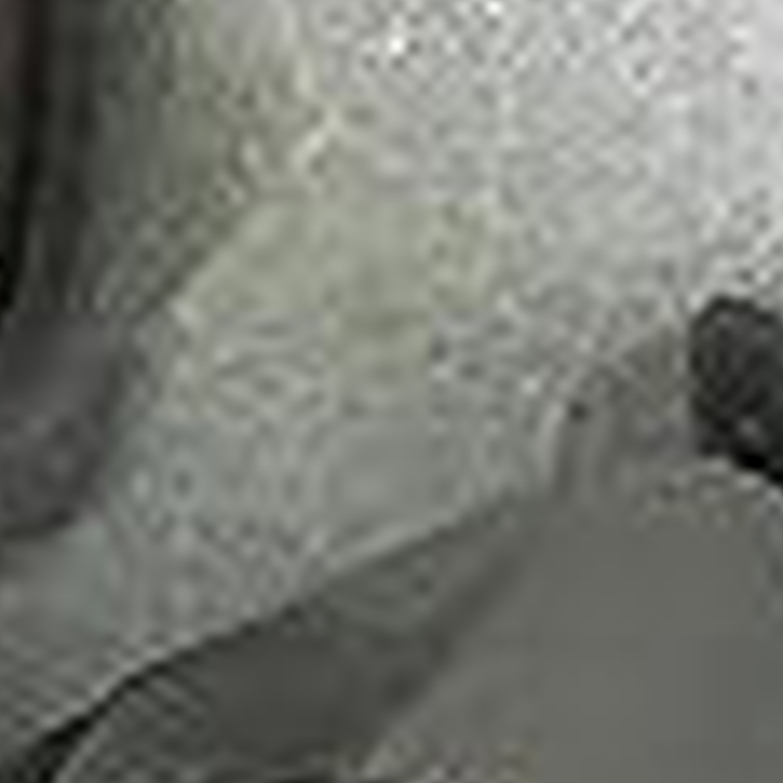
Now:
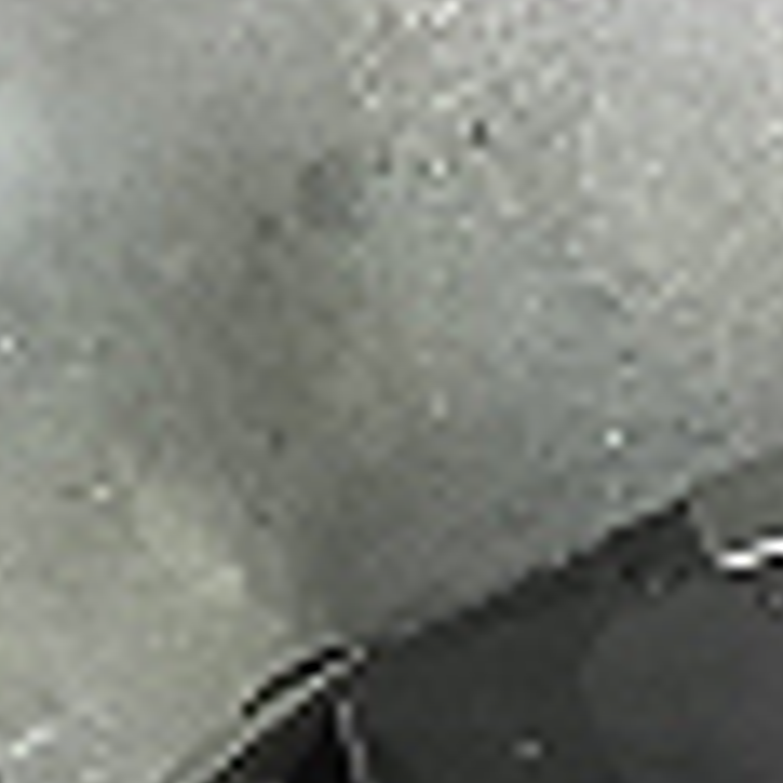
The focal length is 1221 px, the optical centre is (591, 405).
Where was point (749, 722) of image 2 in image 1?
out of view
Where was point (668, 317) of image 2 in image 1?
[218, 389]
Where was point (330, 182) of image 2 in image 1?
out of view
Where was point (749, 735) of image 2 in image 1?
out of view
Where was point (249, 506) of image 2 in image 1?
out of view
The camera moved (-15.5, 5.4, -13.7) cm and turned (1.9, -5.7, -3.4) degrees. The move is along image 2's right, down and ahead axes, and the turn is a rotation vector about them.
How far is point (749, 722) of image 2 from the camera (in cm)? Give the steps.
Same point in image 1: out of view, so can't triangulate
Depth by eye ≈ 40.8 cm
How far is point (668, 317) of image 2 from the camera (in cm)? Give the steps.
Same point in image 1: (218, 389)
Lens distortion: small
Corrected for the turn = (218, 389) rotated by (-1.9, 5.7, 3.4) degrees = (348, 411)
Shift in x = 348 − 668 = -320 px
Pixels from centre = 348 − 591 = -243 px
Depth = (focal length × move right − pixels from centre × move ahead) / shift = (1221 × (-15.5) − (-243) × (-13.7)) / (-320) = (-18925.5 − 3329.1) / (-320) = -22254.6 / (-320) = 69.5 cm
